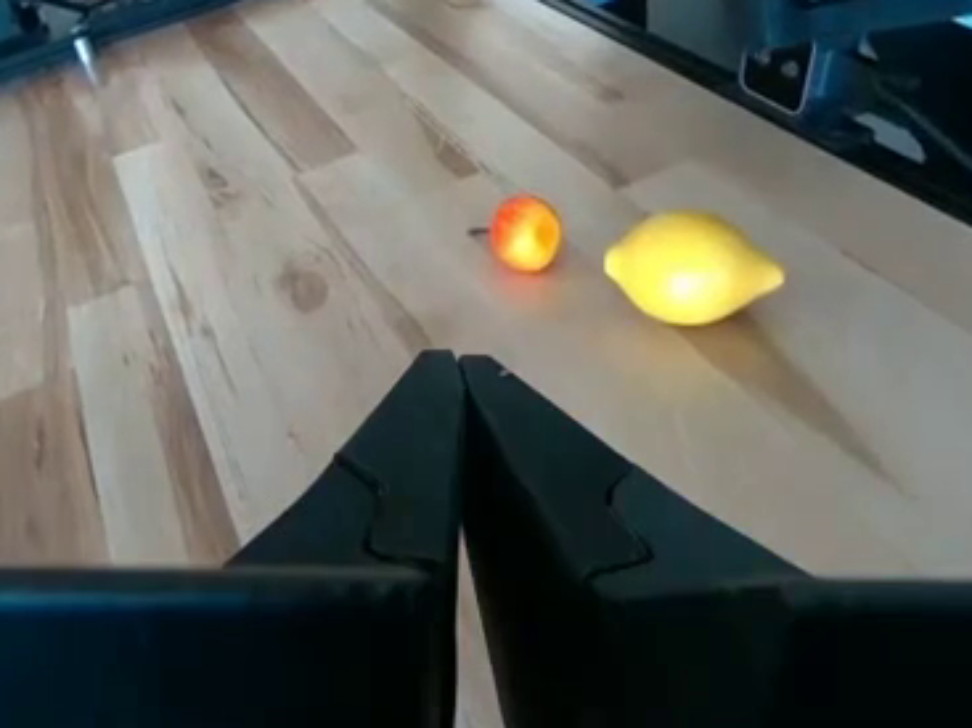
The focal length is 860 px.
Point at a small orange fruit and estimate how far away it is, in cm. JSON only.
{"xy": [525, 234], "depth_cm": 37.0}
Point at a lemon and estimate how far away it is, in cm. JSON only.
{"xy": [684, 263], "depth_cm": 31.9}
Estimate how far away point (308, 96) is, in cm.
56.5
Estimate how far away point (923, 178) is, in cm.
38.1
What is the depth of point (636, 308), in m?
0.353
